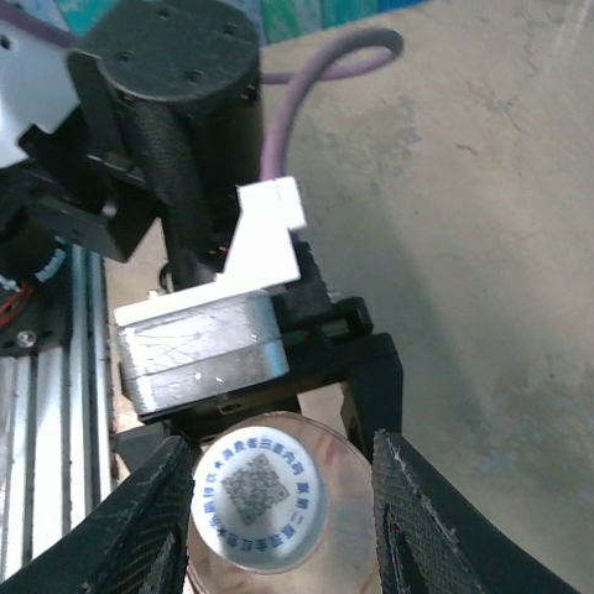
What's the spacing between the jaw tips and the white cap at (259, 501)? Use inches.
The gap is 0.7 inches.

